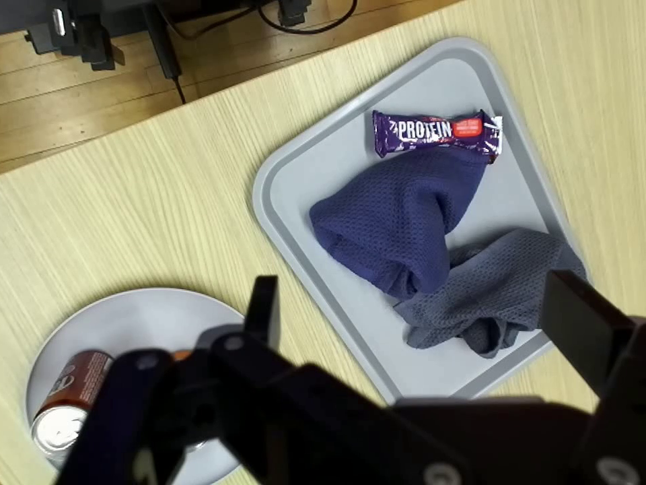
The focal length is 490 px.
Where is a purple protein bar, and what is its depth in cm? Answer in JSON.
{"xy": [472, 132], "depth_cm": 52.6}
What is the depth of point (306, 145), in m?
0.505
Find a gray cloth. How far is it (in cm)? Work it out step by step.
Position in the image: (484, 307)
Endpoints: (436, 344), (551, 236)
Span in the image = sqrt((551 - 436)^2 + (344 - 236)^2) = 158 px
Actual span ≈ 18.0 cm
Depth = focal length * actual span / span in the image = 490 * 18.0 / 158 = 55.8 cm
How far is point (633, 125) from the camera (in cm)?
60.2
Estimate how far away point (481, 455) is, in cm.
8.0
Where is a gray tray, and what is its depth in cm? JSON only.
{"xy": [447, 85], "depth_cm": 53.2}
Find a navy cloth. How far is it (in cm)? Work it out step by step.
Position in the image: (382, 223)
Endpoints: (366, 278), (411, 151)
Span in the image = sqrt((411 - 366)^2 + (278 - 151)^2) = 135 px
Actual span ≈ 14.5 cm
Depth = focal length * actual span / span in the image = 490 * 14.5 / 135 = 52.6 cm
